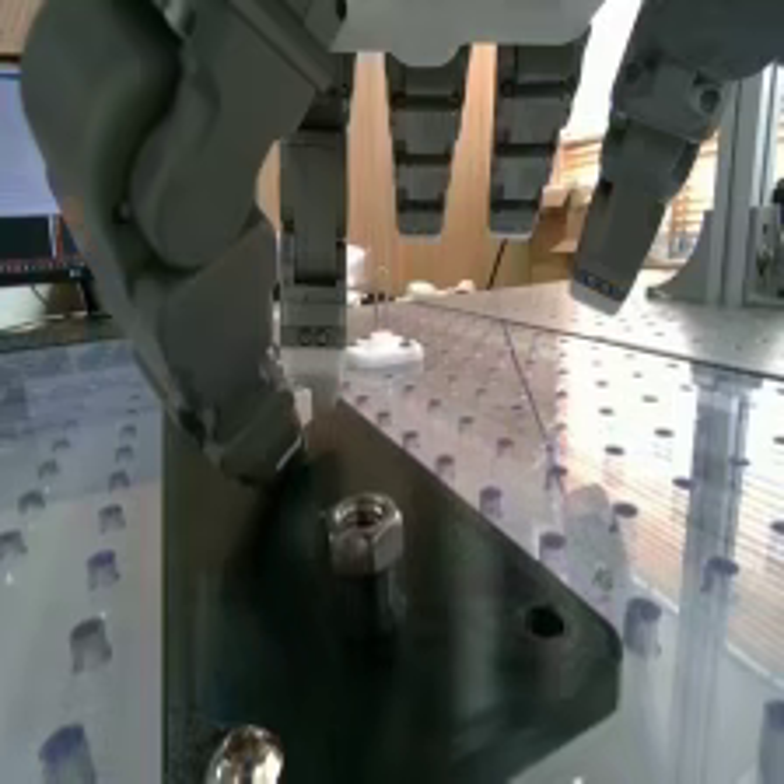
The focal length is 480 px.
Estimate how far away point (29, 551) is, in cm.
12.4
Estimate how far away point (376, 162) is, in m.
2.67
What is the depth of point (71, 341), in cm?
77.1
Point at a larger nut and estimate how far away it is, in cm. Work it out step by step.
Location: (365, 533)
Edge pixels: (330, 535), (400, 535)
Apparent span = 400 - 330 = 70 px
Actual span ≈ 1.2 cm
Distance = focal length × actual span / apparent span = 480 × 1.2 / 70 = 8.2 cm
